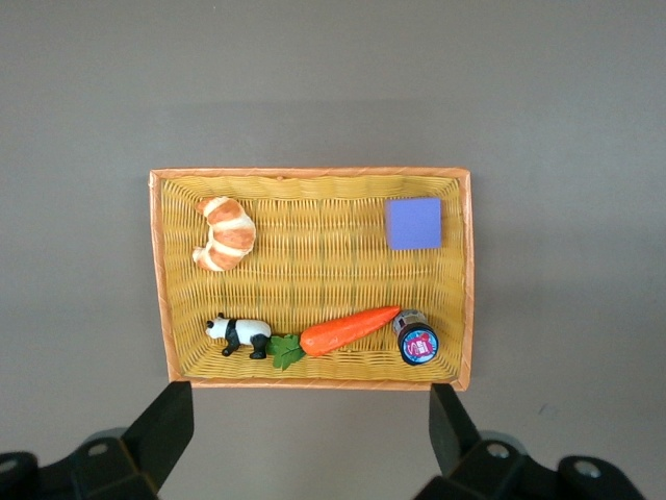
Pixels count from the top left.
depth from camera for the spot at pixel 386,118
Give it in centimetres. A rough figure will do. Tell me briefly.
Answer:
Estimated at 54 centimetres.
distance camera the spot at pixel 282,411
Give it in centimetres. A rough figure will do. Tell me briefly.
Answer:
Approximately 60 centimetres.
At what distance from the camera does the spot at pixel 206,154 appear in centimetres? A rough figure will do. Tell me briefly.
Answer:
I'd say 55 centimetres.
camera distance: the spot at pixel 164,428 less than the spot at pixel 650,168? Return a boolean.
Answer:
true
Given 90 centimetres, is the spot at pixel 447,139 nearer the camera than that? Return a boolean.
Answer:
true
